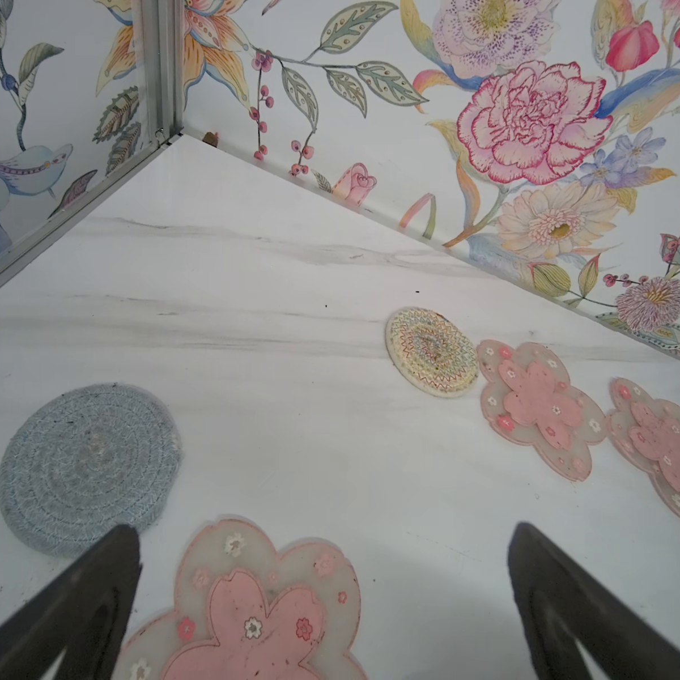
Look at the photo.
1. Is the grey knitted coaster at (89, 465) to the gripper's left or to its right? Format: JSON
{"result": "left"}
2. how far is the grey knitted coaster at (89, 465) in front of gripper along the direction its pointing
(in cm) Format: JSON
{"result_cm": 13.2}
